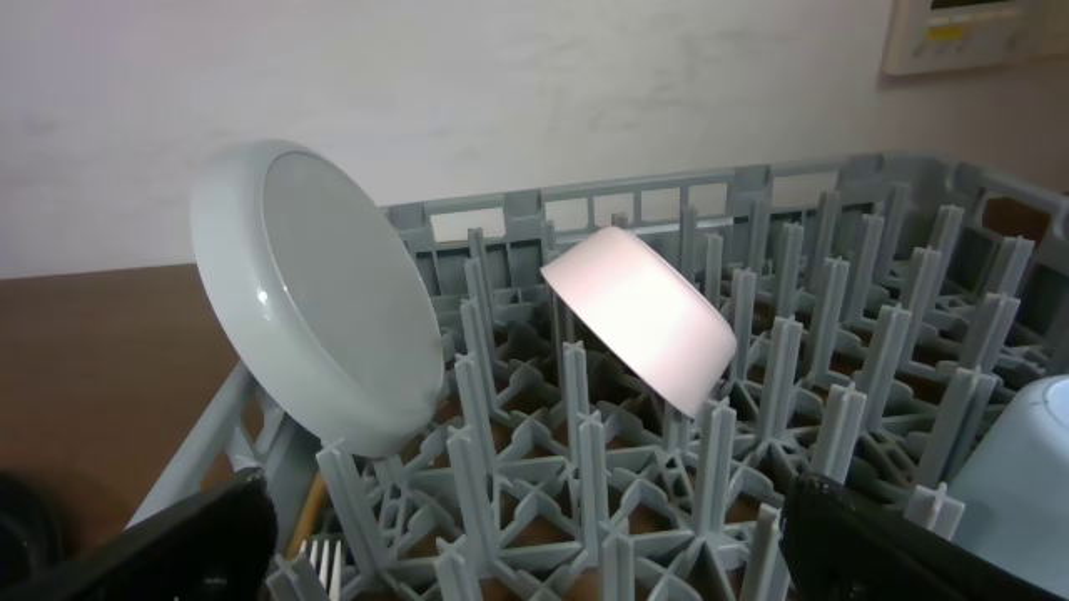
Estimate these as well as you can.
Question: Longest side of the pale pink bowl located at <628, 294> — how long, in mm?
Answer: 101 millimetres

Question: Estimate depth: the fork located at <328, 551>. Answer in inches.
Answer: 9.6 inches

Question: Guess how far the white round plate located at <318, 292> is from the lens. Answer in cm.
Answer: 24.7 centimetres

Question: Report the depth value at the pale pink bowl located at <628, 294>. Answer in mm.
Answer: 265 millimetres

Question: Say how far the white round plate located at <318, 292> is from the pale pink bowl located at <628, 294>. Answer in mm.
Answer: 146 millimetres

